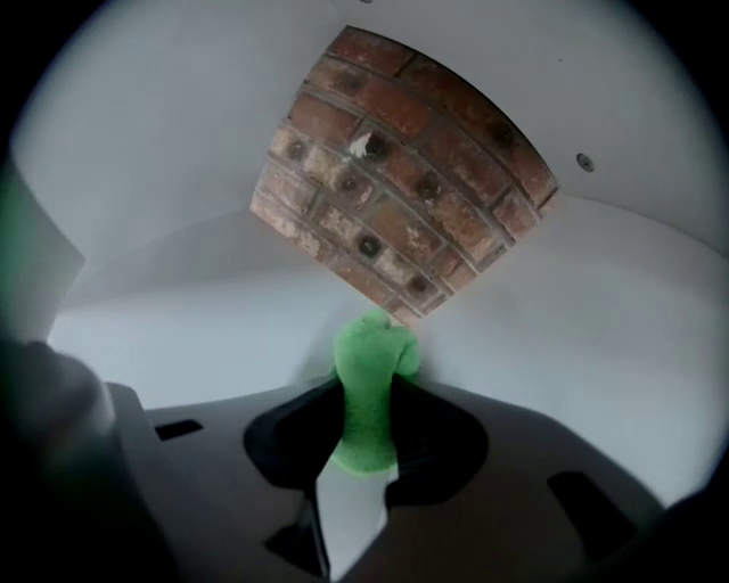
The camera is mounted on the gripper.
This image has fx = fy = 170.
viewer distance to the bright green cloth near [367, 393] - 91 millimeters
nearest pick (the spot at [341, 380], the brick wall near [399, 195]) - The spot at [341, 380]
the bright green cloth near [367, 393] ↔ the spot at [457, 200] distance - 234 millimeters
straight-line distance the spot at [341, 380] to the brick wall near [399, 195] - 220 millimeters
estimated 3D distance, the spot at [513, 366] to the spot at [306, 197] - 306 millimeters
the spot at [468, 246] observed depth - 221 millimeters
camera range to the spot at [330, 227] - 254 millimeters
